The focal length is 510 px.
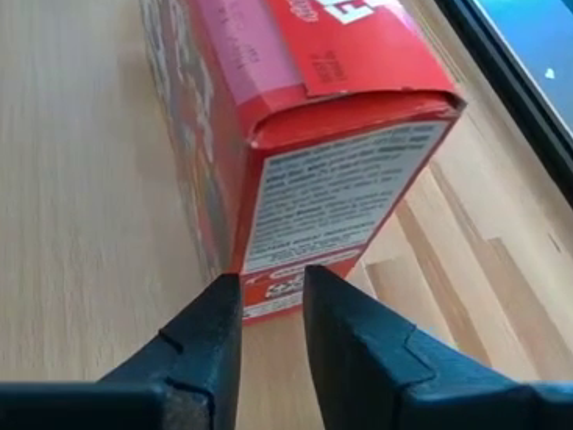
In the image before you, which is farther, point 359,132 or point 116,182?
point 116,182

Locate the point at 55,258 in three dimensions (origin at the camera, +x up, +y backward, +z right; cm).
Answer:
(-1.7, -19.3, -9.2)

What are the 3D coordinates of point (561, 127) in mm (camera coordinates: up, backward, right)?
(73, -447, 226)

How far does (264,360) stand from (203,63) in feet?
0.403

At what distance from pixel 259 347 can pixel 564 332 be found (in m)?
0.274

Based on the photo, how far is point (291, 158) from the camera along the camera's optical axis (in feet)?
0.292

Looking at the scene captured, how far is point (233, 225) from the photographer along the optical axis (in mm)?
109

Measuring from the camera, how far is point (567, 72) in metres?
1.827

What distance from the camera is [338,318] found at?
8.2 centimetres

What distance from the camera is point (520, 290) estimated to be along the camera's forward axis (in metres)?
0.386

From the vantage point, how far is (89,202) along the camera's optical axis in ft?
0.678

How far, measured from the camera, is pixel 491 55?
18.85 inches

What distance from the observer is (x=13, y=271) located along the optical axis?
0.187 meters

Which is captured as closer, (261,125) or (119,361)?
(261,125)

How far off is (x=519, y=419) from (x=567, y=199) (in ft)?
1.442

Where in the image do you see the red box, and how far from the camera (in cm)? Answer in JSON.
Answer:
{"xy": [295, 91], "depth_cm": 8.6}

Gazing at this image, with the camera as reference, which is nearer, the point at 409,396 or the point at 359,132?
the point at 409,396

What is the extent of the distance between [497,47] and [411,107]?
17.74 inches
